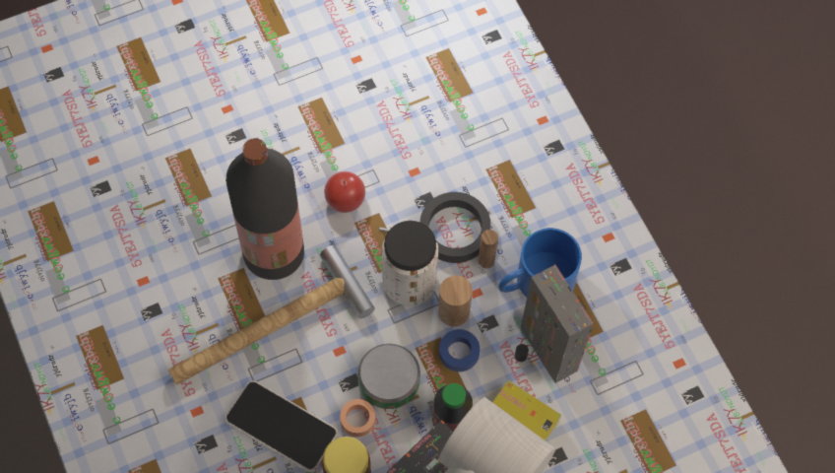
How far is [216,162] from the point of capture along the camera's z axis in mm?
2147

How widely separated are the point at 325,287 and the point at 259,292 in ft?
0.319

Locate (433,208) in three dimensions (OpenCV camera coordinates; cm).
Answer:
(2.3, -4.0, 209.4)

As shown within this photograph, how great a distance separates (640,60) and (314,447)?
1620mm

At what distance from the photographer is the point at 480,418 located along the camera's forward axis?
5.011ft

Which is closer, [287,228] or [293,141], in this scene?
[287,228]

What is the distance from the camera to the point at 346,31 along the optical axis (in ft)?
7.364

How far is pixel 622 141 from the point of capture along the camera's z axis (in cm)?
319.9

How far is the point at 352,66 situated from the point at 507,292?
44.1 cm

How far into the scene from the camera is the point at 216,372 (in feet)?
6.597

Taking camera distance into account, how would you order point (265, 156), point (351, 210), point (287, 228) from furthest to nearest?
point (351, 210), point (287, 228), point (265, 156)

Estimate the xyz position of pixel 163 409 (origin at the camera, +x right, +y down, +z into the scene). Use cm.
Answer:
(-34.5, 23.5, 198.8)

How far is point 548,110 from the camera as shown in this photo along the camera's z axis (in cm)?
219.1

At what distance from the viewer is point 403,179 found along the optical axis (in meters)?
2.139

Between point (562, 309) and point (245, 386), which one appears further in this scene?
point (245, 386)

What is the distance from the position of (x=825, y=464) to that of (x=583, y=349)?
117.2cm

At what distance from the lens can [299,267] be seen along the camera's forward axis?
2079mm
